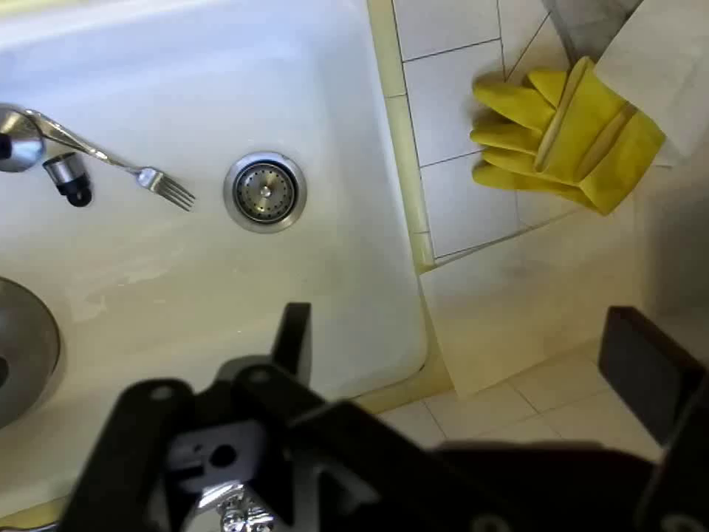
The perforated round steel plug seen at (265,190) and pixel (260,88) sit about 13 centimeters from each other.
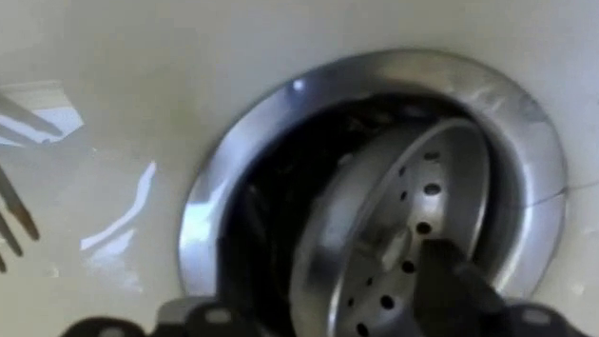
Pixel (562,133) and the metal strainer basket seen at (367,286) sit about 7 centimeters from each other.
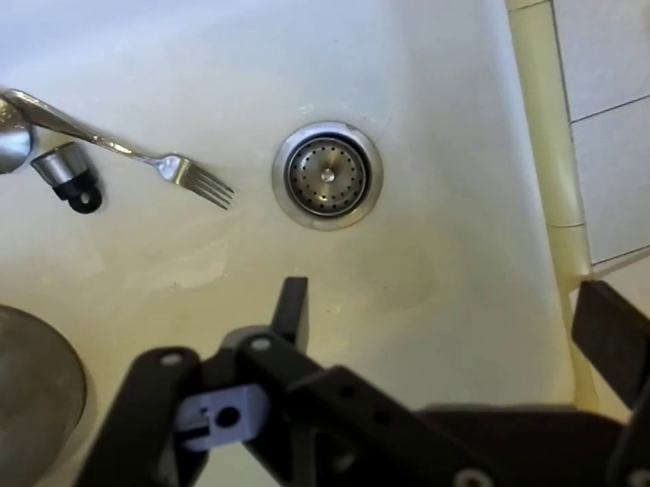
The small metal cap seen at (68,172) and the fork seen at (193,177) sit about 10 centimeters from each other.
